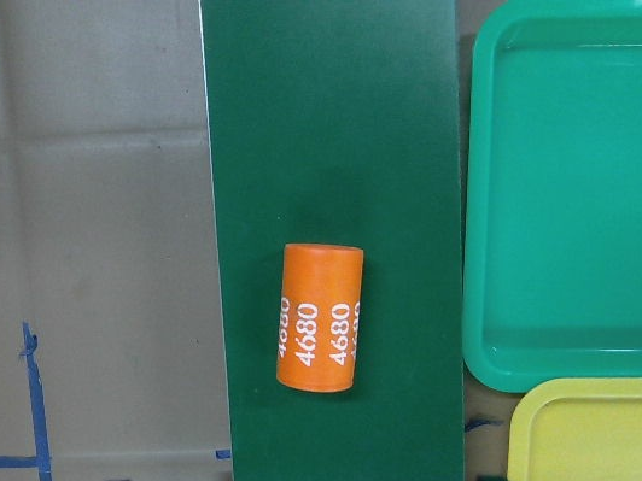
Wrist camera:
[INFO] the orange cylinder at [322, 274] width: 4.6 centimeters.
